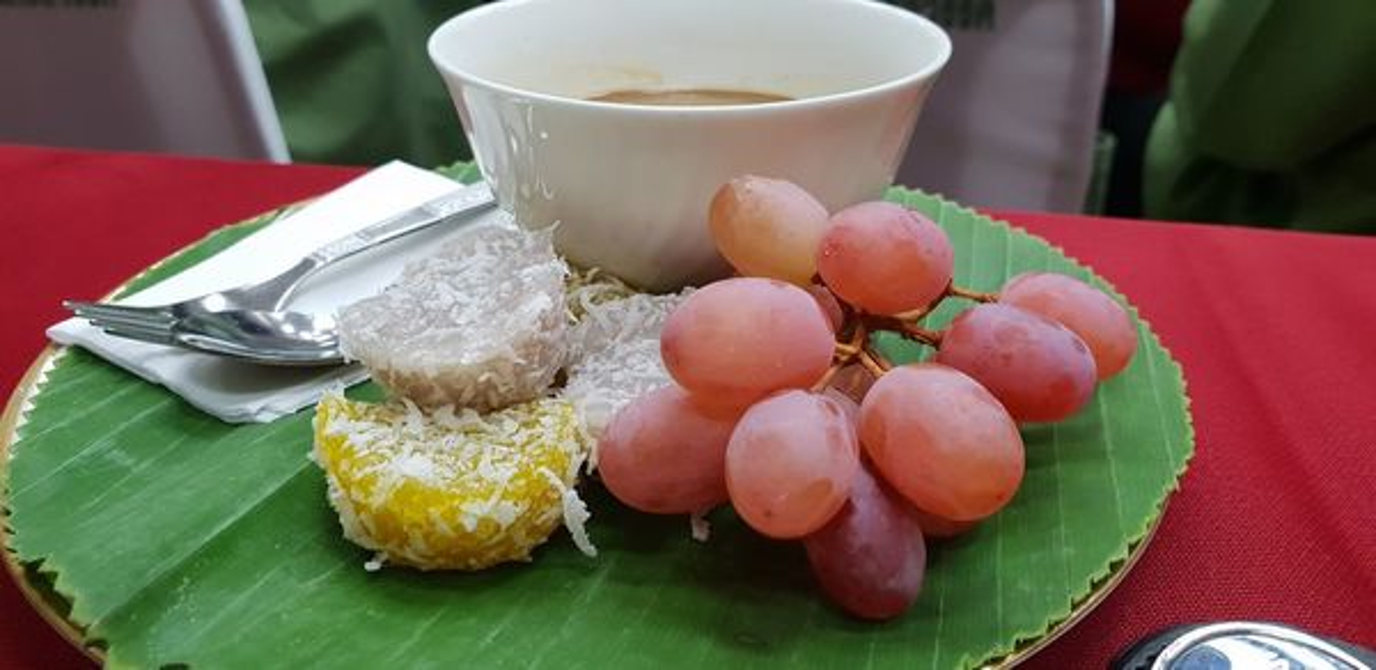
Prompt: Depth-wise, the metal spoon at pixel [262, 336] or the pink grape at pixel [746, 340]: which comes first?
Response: The pink grape

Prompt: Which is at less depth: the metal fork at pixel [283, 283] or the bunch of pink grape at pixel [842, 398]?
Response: The bunch of pink grape

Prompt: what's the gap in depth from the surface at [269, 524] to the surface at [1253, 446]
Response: 5.0 cm

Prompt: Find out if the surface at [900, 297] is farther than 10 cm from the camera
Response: Yes

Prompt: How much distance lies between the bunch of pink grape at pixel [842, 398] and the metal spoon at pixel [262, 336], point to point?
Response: 11.8 cm

